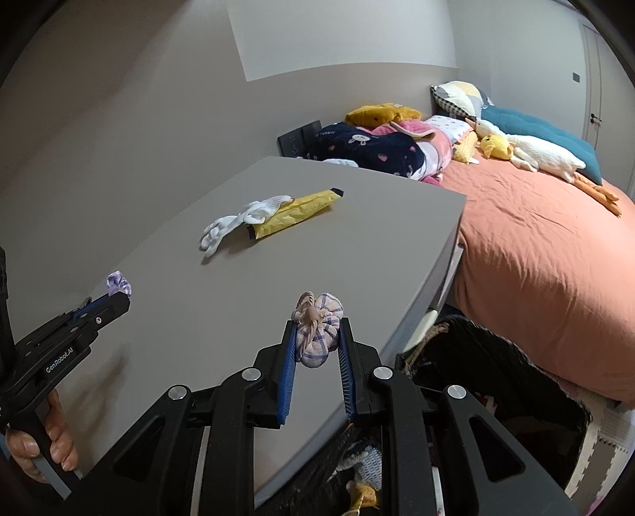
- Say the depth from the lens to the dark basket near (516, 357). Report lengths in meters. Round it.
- around 0.21 meters
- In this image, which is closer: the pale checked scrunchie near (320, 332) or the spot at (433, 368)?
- the pale checked scrunchie near (320, 332)
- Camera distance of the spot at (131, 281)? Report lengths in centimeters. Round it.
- around 35 centimeters
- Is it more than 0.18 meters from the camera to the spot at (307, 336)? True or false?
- false
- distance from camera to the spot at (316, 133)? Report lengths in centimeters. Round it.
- around 68 centimeters
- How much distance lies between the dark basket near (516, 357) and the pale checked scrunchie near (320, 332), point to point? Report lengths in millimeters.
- around 279 millimeters
